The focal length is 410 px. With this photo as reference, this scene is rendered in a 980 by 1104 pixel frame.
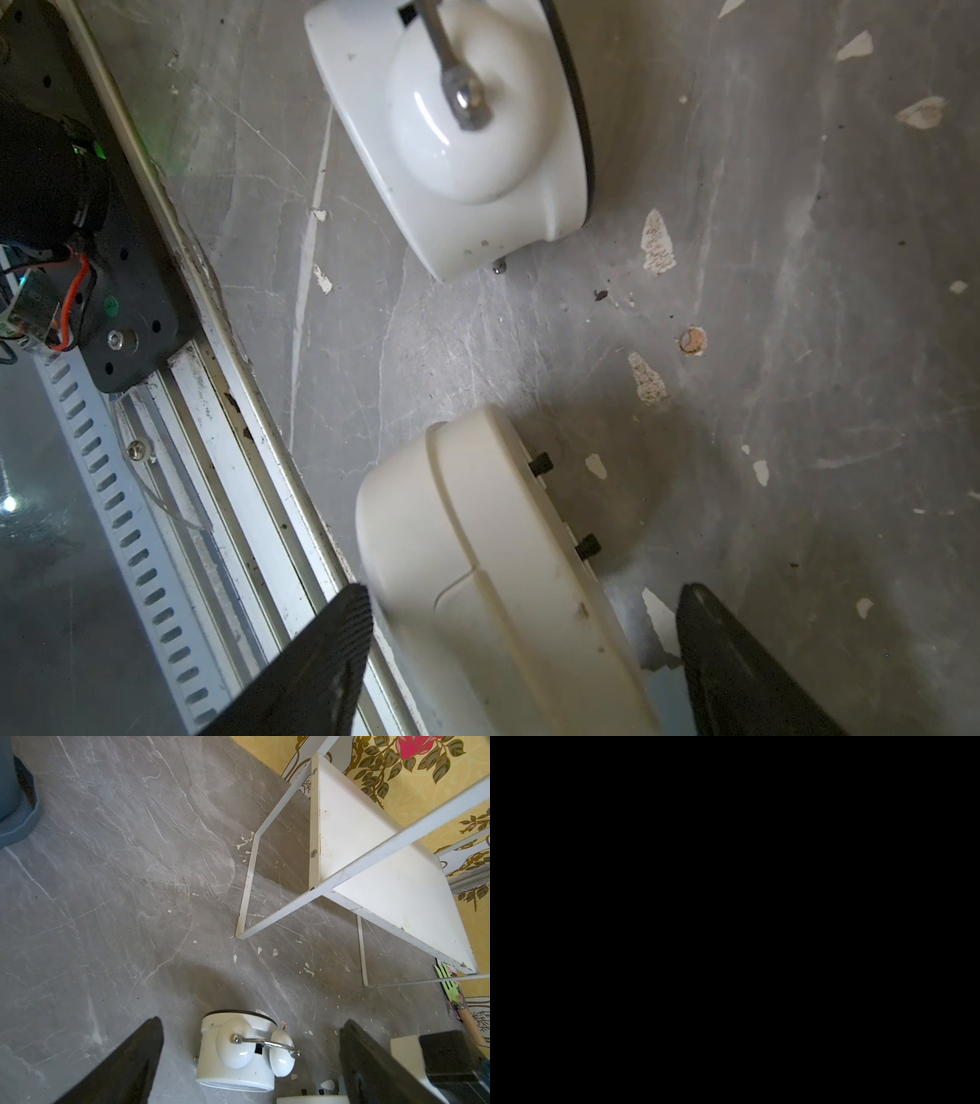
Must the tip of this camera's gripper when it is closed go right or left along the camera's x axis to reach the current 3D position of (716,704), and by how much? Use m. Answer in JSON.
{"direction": "right", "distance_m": 0.036}

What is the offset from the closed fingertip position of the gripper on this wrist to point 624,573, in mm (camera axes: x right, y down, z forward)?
(47, 25, 66)

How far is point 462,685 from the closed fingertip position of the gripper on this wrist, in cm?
1.9

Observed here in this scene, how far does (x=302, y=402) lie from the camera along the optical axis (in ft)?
0.669

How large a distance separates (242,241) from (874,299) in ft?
0.871

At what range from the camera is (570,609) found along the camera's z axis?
3.20 inches

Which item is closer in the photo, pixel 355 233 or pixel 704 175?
pixel 704 175

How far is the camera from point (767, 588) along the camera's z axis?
5.71 inches

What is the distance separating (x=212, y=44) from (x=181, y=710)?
321mm

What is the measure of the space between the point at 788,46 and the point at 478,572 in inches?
7.28

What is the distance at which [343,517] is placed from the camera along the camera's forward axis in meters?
0.200

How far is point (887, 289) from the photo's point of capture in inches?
5.14

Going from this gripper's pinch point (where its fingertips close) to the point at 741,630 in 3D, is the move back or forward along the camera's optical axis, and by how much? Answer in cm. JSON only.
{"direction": "back", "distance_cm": 2.0}

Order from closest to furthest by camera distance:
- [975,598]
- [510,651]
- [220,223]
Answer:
[510,651] → [975,598] → [220,223]

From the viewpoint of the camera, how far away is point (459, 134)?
0.260 feet

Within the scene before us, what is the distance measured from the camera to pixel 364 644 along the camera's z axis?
9.5cm

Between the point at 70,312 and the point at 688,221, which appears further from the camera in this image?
the point at 70,312

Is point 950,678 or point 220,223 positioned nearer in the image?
point 950,678

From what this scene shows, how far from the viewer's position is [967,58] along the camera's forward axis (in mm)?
122

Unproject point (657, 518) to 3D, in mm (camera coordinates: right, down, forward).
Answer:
(65, 54, 156)

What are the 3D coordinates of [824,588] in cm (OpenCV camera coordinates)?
(11.9, 7.3, 14.0)

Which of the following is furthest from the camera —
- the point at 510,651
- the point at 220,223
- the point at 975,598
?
the point at 220,223

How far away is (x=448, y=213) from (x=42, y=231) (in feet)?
0.762

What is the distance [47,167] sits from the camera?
20.4cm

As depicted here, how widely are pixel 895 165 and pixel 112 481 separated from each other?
0.384m

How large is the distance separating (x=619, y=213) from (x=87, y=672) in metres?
0.370

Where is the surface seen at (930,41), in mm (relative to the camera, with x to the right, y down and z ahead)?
(143, -99, 125)
